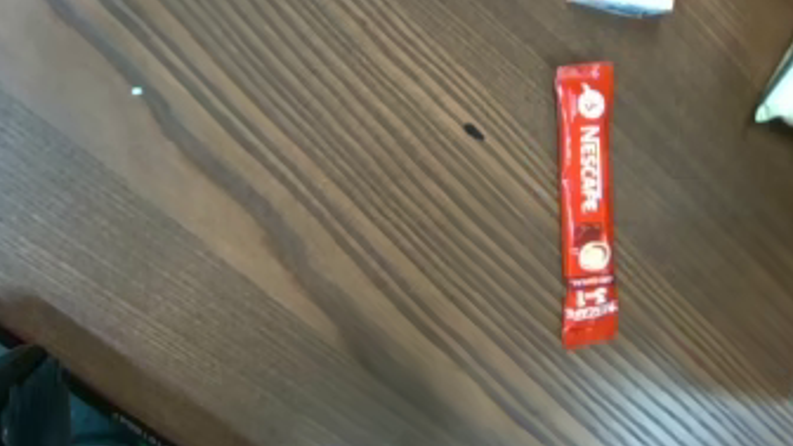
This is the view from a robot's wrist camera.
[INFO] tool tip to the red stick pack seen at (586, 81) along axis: 12 in
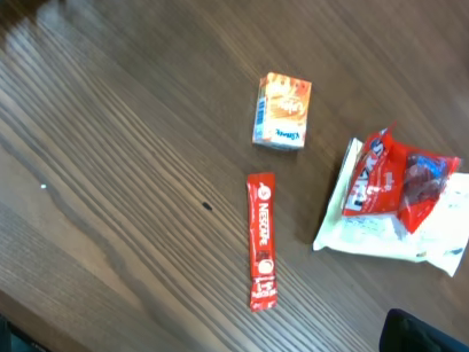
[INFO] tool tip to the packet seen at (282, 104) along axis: 13 in
